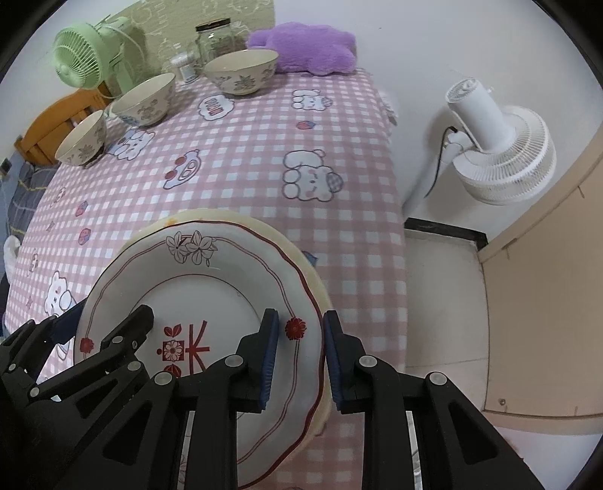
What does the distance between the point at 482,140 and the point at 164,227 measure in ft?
1.79

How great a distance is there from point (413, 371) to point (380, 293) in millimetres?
849

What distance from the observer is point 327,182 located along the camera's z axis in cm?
23.3

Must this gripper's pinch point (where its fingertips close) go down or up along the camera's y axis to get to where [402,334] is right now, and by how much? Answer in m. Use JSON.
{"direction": "down", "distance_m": 0.027}

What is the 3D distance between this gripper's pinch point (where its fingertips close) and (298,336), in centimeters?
1.7

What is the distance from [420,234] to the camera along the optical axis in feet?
3.36

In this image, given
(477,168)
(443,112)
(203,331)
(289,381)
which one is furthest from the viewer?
(443,112)

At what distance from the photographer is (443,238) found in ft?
3.34

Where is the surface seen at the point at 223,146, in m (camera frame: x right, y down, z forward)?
(-0.097, -0.143, 0.261)

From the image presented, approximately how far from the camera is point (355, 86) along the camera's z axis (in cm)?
33.0

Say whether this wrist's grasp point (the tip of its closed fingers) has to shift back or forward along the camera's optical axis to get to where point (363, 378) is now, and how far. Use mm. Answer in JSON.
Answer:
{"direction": "back", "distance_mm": 58}

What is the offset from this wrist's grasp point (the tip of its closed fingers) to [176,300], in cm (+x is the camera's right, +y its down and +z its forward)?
(-8.2, -0.9, 0.7)

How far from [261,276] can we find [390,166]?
0.21 meters

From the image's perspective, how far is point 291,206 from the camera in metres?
0.22

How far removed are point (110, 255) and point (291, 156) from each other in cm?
24.2

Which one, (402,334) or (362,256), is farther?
(362,256)

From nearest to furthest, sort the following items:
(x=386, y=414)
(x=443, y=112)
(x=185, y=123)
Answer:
1. (x=386, y=414)
2. (x=185, y=123)
3. (x=443, y=112)

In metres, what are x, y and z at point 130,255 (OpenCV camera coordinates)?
(-0.114, -0.002, 0.127)

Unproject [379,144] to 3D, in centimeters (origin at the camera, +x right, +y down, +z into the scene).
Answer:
(10.3, -14.7, 26.1)

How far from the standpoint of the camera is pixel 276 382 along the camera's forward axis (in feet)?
0.37

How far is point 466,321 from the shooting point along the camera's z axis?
2.805 ft

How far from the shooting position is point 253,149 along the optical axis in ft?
0.84

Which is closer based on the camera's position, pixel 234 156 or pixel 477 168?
pixel 234 156

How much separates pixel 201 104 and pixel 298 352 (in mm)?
411

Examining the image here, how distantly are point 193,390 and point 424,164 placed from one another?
0.81 metres

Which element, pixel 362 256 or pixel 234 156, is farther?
pixel 234 156

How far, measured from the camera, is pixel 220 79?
0.25 m
